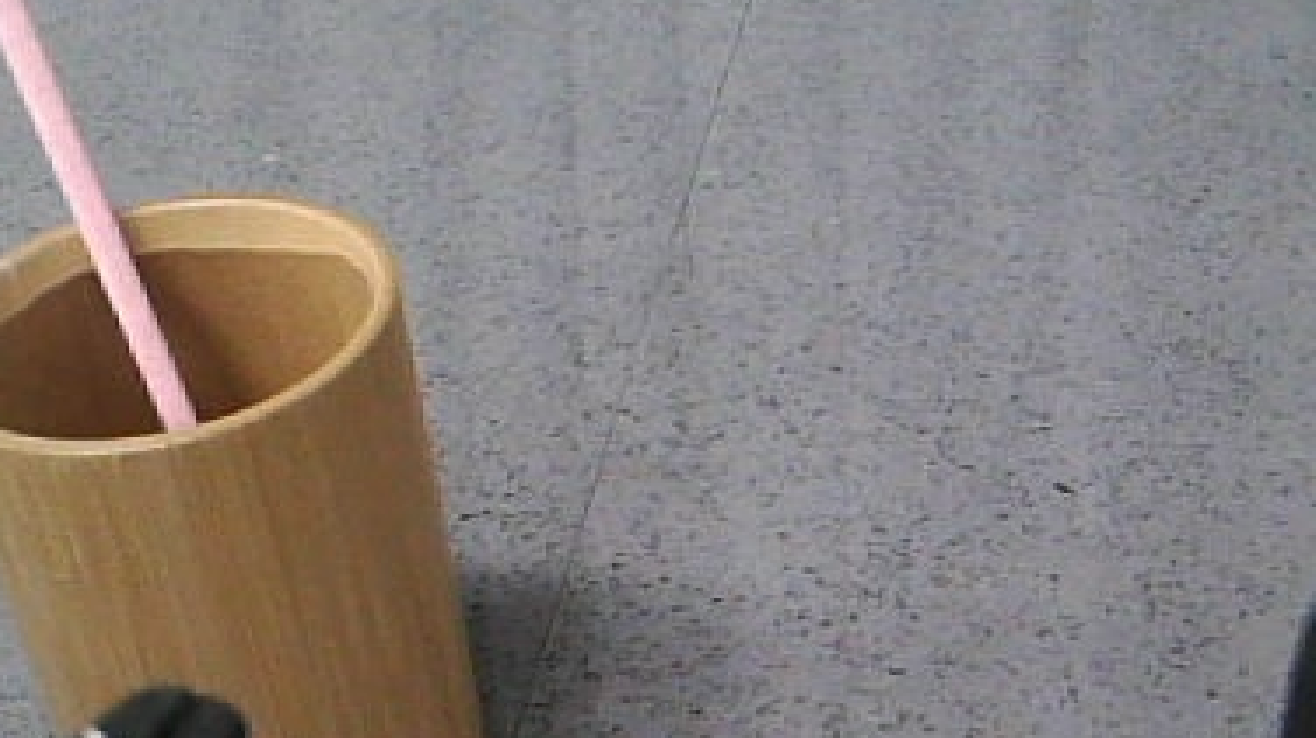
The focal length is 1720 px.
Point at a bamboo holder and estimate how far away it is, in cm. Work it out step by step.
Position in the image: (250, 557)
Edges: (29, 656), (434, 491)
Apparent span = √((434 - 29)² + (656 - 491)²) = 437 px
Actual span ≈ 7.6 cm
Distance = focal length · actual span / apparent span = 1720 · 7.6 / 437 = 29.9 cm
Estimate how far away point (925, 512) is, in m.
0.442
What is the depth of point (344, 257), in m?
0.324
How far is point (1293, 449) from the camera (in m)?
0.454
